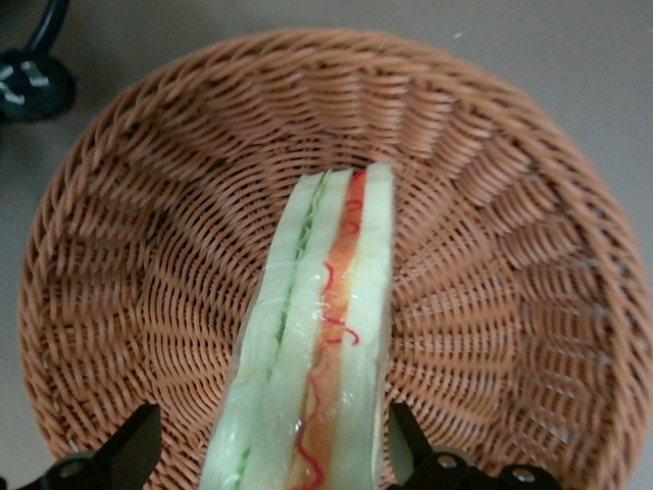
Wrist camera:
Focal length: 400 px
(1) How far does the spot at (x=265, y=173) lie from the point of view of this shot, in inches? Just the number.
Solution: 8.6
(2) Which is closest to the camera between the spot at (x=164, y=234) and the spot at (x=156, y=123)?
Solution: spot at (x=156, y=123)
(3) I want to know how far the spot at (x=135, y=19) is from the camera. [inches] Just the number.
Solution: 8.9
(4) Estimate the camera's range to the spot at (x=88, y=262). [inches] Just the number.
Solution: 8.2
